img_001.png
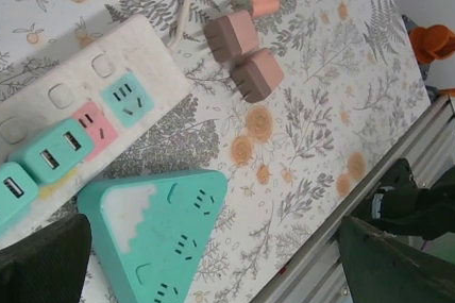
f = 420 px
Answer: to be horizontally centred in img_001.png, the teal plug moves right.
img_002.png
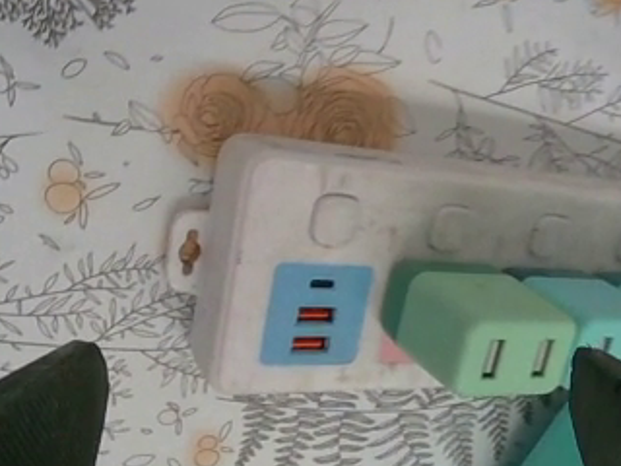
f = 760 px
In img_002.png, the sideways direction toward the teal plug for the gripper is right.
